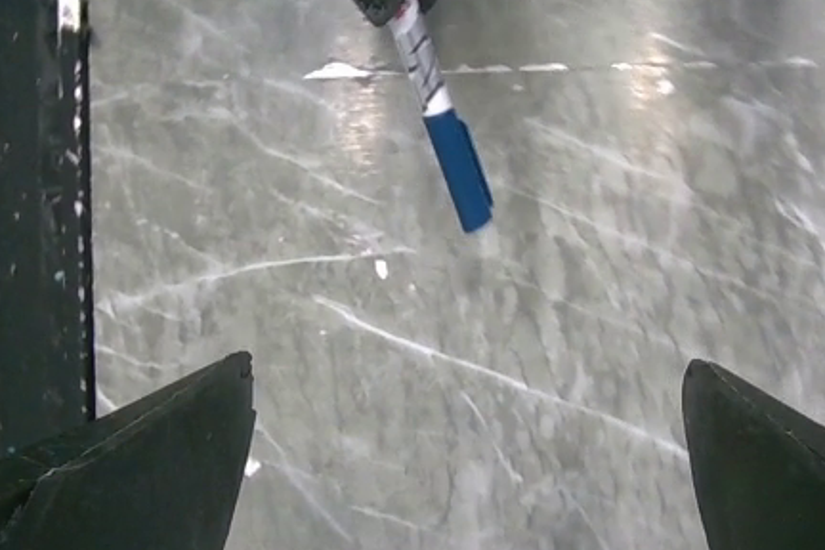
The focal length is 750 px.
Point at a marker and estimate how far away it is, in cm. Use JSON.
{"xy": [445, 128], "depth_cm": 23.8}
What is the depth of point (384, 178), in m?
0.324
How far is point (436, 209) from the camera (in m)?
0.323
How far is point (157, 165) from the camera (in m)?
0.333
